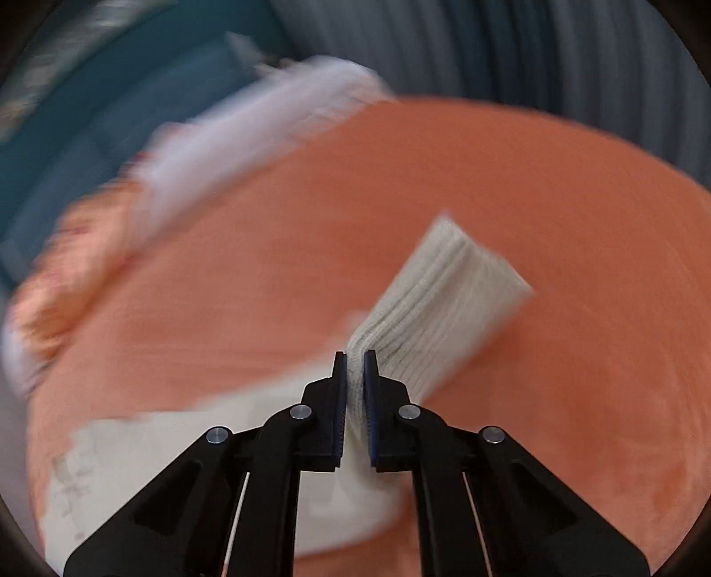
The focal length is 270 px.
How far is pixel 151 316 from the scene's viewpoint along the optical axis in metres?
0.346

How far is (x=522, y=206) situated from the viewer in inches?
9.68

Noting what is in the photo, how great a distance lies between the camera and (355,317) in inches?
8.84

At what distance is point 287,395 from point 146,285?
0.439 metres

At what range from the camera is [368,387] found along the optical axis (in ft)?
0.320

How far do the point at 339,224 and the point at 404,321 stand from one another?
20.6 centimetres

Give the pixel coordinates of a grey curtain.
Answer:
[489, 45]

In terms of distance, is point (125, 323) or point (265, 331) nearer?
point (265, 331)

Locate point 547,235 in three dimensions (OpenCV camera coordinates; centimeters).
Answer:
(18.1, -5.2, 21.2)

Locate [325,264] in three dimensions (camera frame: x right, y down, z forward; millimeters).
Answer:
(-33, -26, 281)

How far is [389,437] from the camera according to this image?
2.86 inches

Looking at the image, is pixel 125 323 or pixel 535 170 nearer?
pixel 535 170

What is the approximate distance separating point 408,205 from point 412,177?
0.070 m

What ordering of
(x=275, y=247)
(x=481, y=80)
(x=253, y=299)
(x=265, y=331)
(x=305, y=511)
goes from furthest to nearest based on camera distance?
1. (x=481, y=80)
2. (x=275, y=247)
3. (x=253, y=299)
4. (x=265, y=331)
5. (x=305, y=511)

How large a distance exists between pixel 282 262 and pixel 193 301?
0.473ft

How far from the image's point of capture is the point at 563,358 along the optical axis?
144 millimetres

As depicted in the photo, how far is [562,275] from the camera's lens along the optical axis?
0.182 m

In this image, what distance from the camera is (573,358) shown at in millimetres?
140
